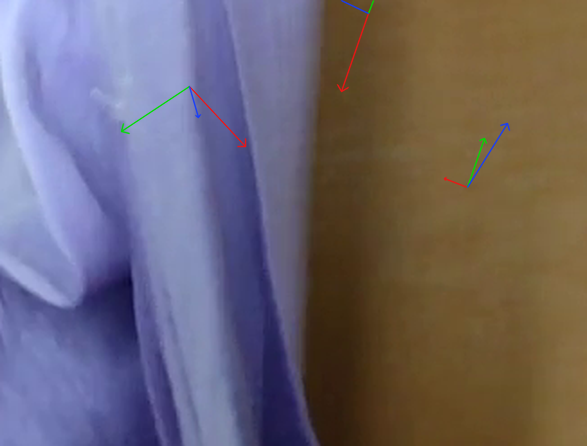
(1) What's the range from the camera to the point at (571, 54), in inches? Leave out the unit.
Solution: 6.6
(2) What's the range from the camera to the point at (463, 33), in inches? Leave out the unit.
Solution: 7.1
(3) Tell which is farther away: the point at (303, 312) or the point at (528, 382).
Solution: point at (303, 312)
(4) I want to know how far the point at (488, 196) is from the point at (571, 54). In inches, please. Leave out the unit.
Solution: 1.6
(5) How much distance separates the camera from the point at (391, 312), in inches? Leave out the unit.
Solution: 7.4
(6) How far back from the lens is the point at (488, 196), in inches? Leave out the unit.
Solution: 6.9
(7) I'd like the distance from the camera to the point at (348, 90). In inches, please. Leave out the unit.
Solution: 7.7
